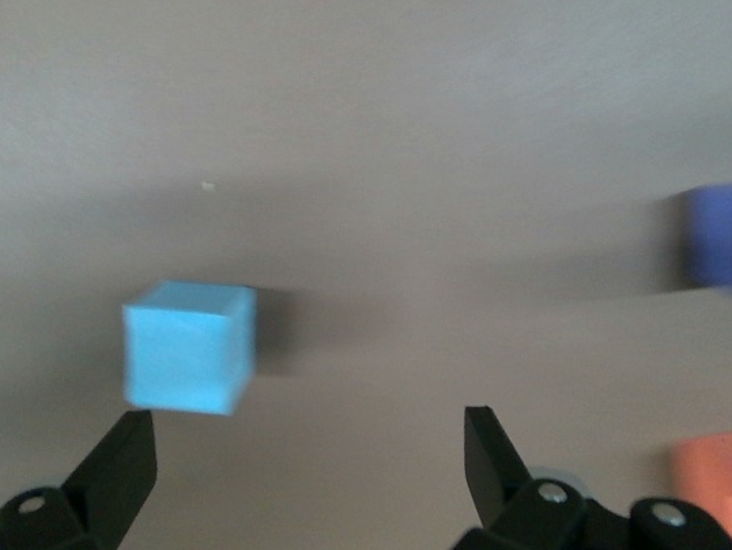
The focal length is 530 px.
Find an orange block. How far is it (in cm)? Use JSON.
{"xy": [724, 471], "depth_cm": 33.4}
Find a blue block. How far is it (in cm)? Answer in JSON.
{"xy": [188, 328], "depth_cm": 29.8}
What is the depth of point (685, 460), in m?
0.36
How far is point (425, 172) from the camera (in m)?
0.34
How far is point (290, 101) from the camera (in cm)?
33.3
